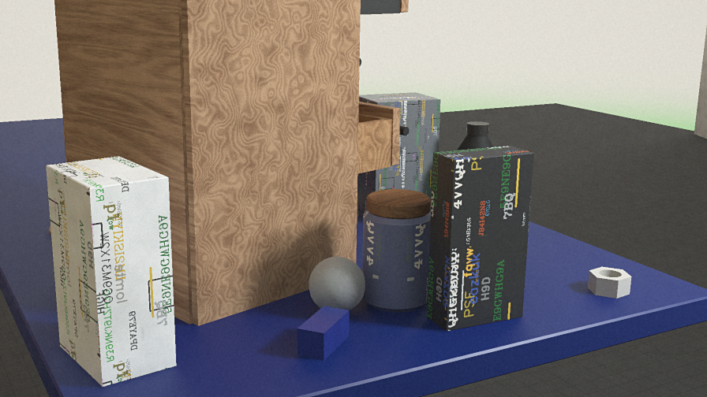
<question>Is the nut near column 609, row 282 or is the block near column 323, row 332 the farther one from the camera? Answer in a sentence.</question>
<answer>I'd go with the nut.</answer>
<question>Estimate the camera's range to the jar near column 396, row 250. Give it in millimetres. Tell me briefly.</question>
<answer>Roughly 849 mm.</answer>
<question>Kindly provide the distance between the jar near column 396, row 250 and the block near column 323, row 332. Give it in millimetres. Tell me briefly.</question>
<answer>Roughly 133 mm in a straight line.</answer>
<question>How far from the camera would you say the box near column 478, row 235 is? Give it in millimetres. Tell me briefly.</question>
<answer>About 817 mm from the camera.</answer>
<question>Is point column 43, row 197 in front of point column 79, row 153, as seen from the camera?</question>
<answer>No</answer>
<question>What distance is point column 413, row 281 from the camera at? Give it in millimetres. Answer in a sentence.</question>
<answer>Point column 413, row 281 sits about 861 mm away.</answer>
